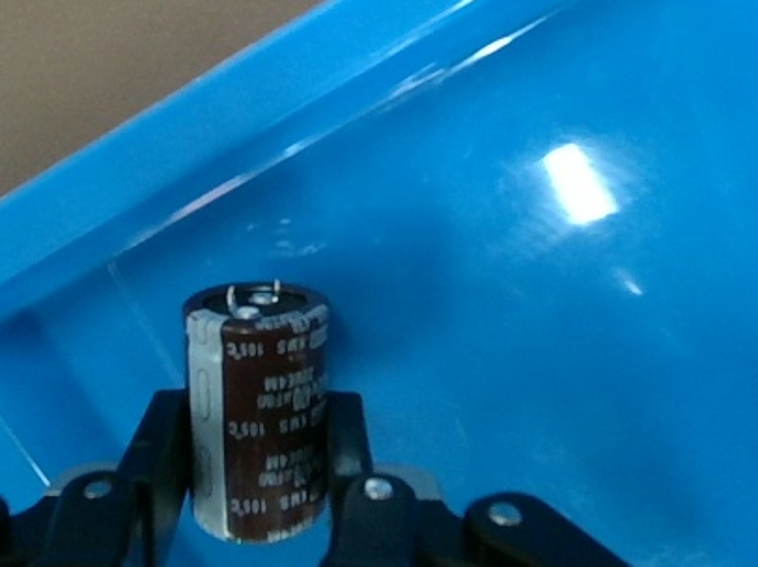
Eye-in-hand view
Input: Quick check: width of the electrolytic capacitor?
A: 5 in
B: 1 in
C: 3 in
D: 2 in
Output: B: 1 in
Input: I'd like to know the distance between the electrolytic capacitor at [258, 385] and the tray at [594, 293].
A: 3 in
B: 7 in
Output: A: 3 in
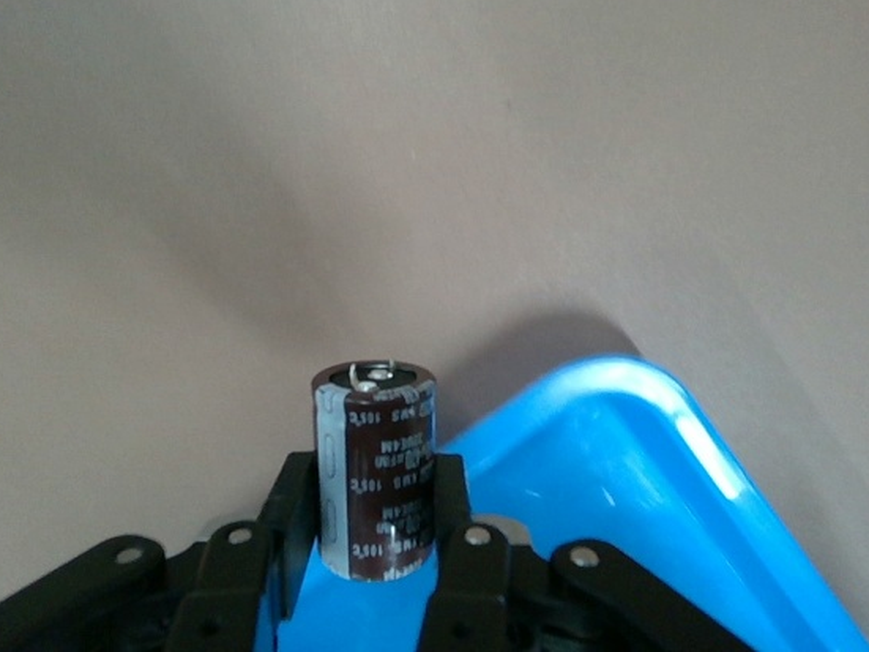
Input: Quick check: width of the dark-brown electrolytic capacitor?
Output: 1 in
